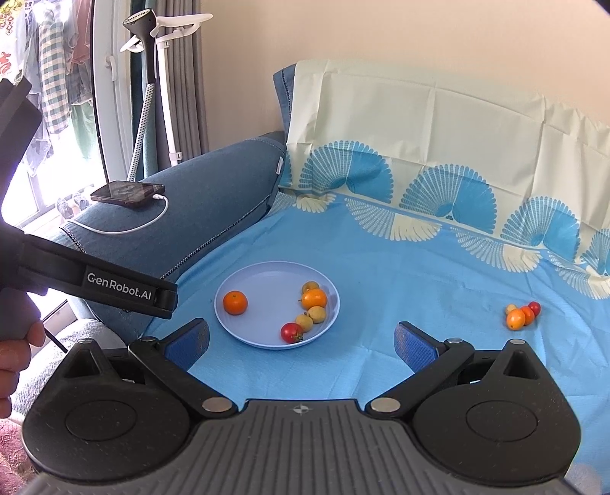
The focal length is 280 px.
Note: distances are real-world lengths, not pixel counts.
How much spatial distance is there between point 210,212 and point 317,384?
375mm

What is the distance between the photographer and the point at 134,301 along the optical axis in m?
0.131

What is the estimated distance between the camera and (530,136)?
1.640 ft

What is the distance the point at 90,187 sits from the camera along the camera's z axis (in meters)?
1.847

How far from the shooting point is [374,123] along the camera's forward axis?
0.653 metres

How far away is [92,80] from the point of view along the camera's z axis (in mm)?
716

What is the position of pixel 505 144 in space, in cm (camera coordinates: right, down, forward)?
(50.4, -27.6, 54.0)

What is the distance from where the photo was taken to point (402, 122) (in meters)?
0.626

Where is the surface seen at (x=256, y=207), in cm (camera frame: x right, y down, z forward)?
(-11.4, -11.8, 68.5)

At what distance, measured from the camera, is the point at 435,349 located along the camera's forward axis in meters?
0.090

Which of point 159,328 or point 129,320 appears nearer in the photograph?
point 129,320

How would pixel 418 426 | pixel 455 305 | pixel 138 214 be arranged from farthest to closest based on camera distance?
pixel 455 305
pixel 138 214
pixel 418 426

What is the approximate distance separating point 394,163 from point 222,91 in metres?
0.738

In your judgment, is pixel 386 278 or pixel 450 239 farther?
pixel 450 239

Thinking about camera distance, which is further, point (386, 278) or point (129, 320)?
point (386, 278)

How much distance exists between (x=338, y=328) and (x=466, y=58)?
76.2 cm

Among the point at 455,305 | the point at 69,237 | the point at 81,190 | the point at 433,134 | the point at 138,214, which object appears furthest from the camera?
the point at 81,190

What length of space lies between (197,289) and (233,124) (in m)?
0.788

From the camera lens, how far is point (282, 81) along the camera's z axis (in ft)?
2.374

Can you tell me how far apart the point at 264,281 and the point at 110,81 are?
3.424ft

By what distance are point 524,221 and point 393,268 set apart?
0.422 meters

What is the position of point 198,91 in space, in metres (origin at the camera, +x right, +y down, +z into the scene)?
(-0.415, -0.653, 0.945)

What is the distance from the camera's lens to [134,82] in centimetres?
72.8
